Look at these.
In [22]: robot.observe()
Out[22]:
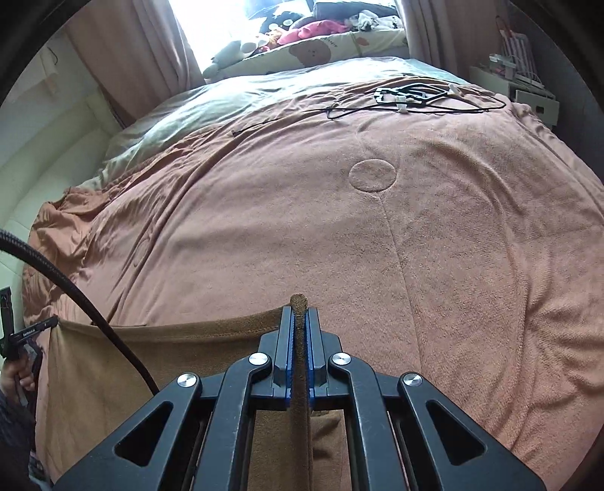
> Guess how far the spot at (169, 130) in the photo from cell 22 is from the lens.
approximately 632 millimetres
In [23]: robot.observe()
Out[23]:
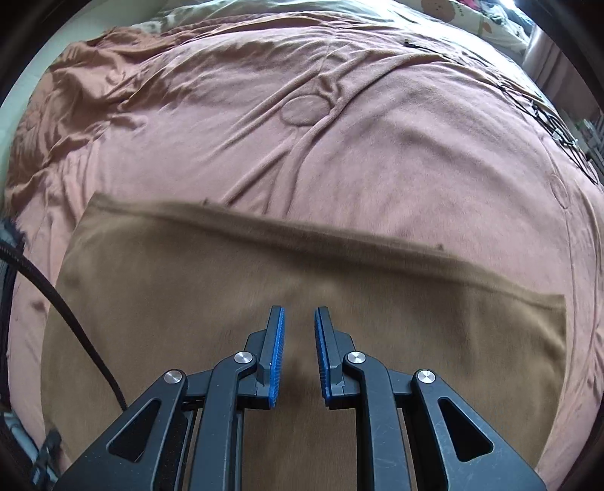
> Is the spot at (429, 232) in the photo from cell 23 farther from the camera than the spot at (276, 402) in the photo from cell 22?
yes
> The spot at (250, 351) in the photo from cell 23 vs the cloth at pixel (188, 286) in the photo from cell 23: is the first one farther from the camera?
no
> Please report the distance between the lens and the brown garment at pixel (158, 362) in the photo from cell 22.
approximately 179 millimetres
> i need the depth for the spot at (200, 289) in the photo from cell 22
approximately 243 millimetres
